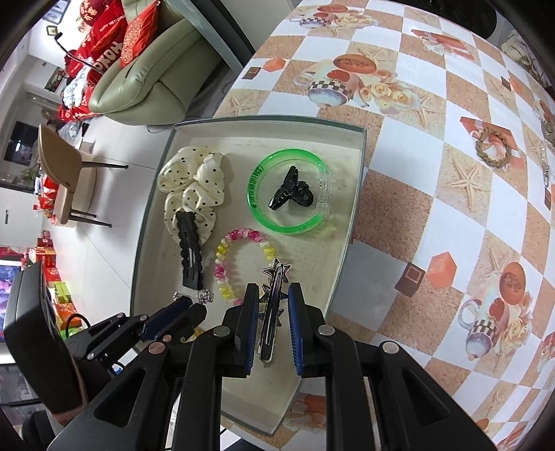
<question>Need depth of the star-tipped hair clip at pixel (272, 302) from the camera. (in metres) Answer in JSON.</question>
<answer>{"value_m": 0.120}</answer>
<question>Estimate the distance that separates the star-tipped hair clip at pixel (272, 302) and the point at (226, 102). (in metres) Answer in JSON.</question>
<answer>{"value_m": 0.246}</answer>
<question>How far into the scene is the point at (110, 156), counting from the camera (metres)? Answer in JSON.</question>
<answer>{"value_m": 1.387}</answer>
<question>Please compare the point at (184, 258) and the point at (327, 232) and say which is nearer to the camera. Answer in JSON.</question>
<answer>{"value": "point at (327, 232)"}</answer>
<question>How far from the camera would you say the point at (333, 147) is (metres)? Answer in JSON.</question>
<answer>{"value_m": 0.179}</answer>
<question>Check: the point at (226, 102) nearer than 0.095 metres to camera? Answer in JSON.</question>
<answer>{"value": false}</answer>
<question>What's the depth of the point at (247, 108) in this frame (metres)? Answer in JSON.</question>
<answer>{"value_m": 0.220}</answer>
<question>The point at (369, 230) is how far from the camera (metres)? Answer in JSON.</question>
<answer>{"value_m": 0.167}</answer>
